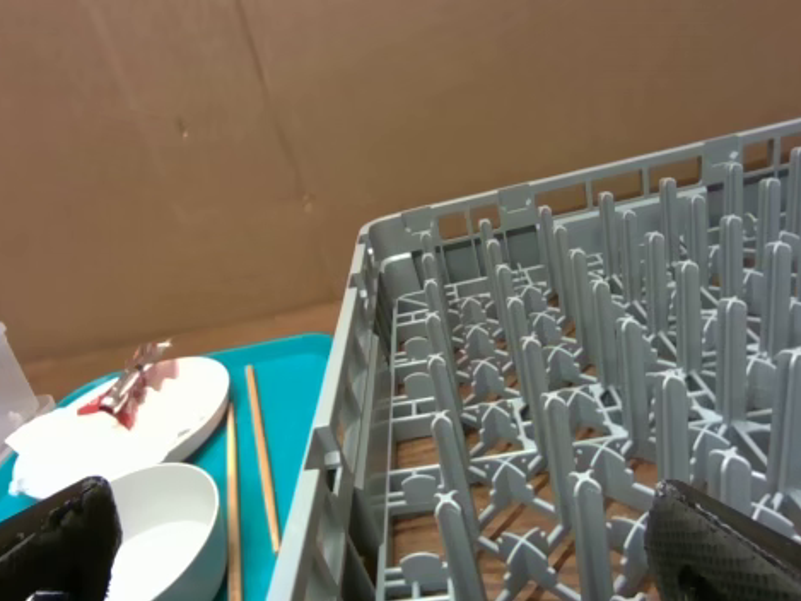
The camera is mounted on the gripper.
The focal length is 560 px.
Query: How far does the white bowl located at (151, 501) sit to either side of the jaws?
Result: Left: 15 cm
Query: How far ahead along the tool axis is the white bowl located at (151, 501) from the TCP?
Result: 20 cm
